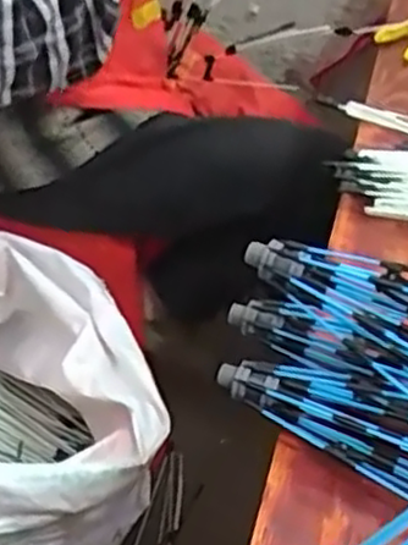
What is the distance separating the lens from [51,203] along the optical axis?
1.04 m

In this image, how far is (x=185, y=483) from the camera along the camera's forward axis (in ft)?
4.09

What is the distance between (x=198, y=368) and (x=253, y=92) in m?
0.42

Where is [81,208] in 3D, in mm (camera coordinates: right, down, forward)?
(-151, -77, 1038)

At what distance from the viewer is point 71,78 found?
85.3 cm

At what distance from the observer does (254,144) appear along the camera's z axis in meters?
0.94

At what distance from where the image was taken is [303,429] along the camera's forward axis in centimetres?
46.1

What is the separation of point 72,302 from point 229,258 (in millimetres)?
206

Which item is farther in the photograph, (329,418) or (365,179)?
(365,179)

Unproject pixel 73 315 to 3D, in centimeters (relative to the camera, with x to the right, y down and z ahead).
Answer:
(-14.6, 5.0, 92.5)

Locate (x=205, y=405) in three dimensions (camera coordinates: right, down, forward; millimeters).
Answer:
(2, 204, 1238)

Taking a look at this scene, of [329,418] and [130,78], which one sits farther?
[130,78]

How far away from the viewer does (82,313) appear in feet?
3.02

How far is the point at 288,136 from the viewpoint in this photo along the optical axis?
3.083 feet

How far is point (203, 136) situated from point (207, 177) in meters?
0.05

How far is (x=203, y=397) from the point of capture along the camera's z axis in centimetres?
123.7

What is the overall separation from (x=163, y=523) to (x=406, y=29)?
0.78 m

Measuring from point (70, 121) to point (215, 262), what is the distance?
24.0 cm

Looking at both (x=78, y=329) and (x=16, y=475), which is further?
(x=78, y=329)

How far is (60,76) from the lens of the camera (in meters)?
0.84

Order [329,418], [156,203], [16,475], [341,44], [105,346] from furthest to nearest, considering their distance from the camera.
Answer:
[341,44] > [156,203] > [105,346] > [16,475] > [329,418]

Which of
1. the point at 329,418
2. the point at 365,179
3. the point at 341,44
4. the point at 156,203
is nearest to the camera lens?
the point at 329,418

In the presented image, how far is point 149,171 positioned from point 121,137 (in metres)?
0.05
